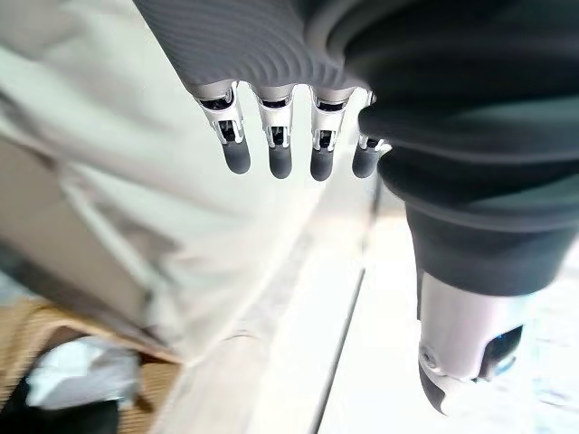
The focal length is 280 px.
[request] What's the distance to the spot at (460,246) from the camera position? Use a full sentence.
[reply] Relative to the camera, the spot at (460,246) sits at a depth of 7.5 centimeters.
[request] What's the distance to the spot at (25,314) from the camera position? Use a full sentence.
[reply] Relative to the camera, the spot at (25,314) sits at a depth of 32.7 centimeters.
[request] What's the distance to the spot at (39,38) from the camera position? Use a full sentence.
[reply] Relative to the camera, the spot at (39,38) sits at a depth of 22.1 centimeters.
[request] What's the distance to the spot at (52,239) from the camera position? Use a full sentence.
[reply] Relative to the camera, the spot at (52,239) sits at a depth of 32.9 centimeters.
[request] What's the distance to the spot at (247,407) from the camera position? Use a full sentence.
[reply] Relative to the camera, the spot at (247,407) sits at a depth of 107.8 centimeters.
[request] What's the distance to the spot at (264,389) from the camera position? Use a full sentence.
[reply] Relative to the camera, the spot at (264,389) sits at a depth of 117.7 centimeters.
